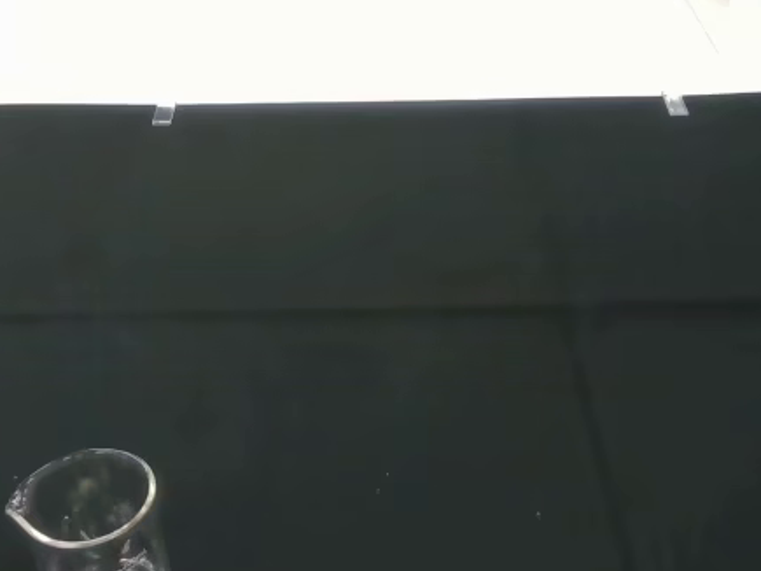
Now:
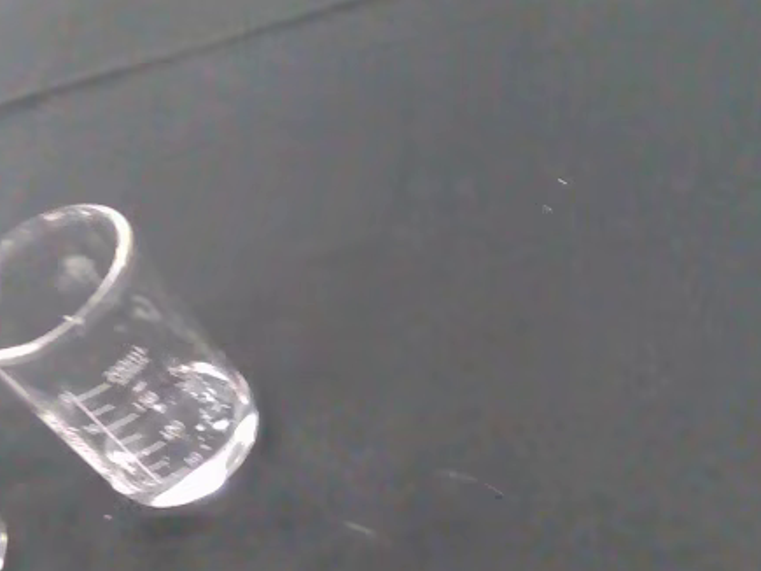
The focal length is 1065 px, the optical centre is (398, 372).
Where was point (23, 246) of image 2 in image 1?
[57, 465]
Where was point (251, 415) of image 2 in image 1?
out of view
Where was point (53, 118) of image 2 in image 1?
out of view
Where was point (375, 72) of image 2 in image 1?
[252, 364]
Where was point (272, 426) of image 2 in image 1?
out of view
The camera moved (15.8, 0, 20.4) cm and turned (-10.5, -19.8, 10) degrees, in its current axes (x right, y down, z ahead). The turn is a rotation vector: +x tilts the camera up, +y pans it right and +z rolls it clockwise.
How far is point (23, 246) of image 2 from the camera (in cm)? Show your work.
Same point in image 1: (57, 465)
Lens distortion: small
Without the rotation = (57, 465) rotated by (10.5, 19.8, -10) degrees = (439, 292)
Disparity in x = 439 - 23 = 416 px
Pixels from centre = 439 - 398 = 41 px
Depth = (focal length * move right - pixels from centre * move ahead) / disparity = (1065 * 15.8 - 41 * 20.4) / 416 = (16827 - 836.4) / 416 = 15990.6 / 416 = 38.4 cm
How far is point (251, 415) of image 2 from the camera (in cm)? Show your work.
Same point in image 1: out of view, so can't triangulate
Depth by eye ≈ 41.0 cm
